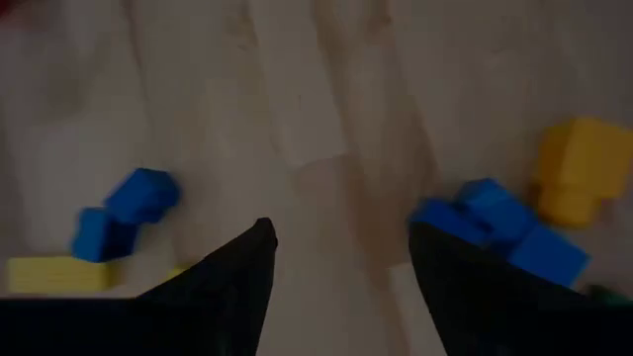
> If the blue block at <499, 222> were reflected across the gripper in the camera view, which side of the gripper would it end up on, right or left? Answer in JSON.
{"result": "left"}
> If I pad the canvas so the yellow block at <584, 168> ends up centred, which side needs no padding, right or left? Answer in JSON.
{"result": "left"}
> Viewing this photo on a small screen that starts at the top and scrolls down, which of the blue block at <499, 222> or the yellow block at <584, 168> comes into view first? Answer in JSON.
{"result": "the yellow block"}
